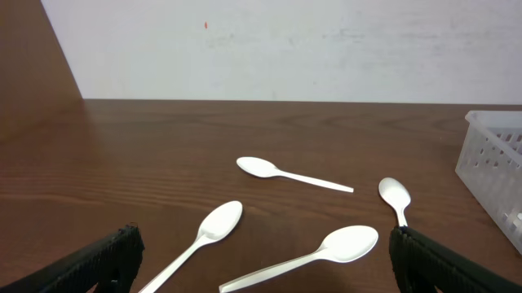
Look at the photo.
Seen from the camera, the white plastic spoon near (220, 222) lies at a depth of 30.4 cm.
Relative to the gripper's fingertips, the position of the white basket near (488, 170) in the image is higher.
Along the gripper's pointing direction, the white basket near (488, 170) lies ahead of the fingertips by 19.0 cm.
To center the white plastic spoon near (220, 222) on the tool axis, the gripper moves 4.8 cm left and 14.0 cm down.
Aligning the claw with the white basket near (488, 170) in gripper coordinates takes 26.1 cm right and 8.6 cm down.
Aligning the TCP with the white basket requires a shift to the right.
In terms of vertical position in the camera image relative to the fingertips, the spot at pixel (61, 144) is further up.
